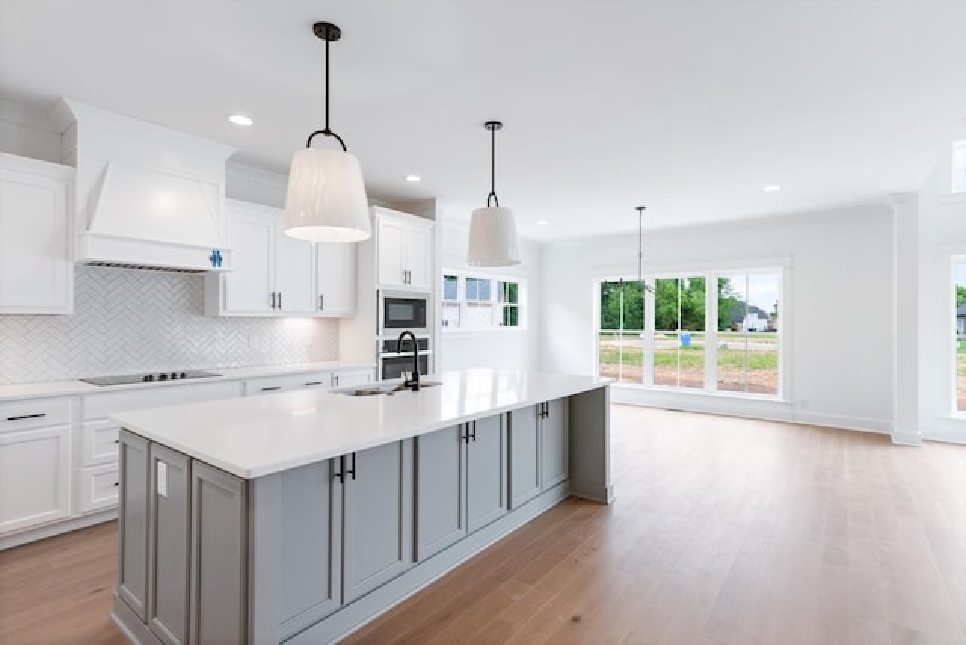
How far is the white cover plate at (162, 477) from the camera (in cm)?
196.5
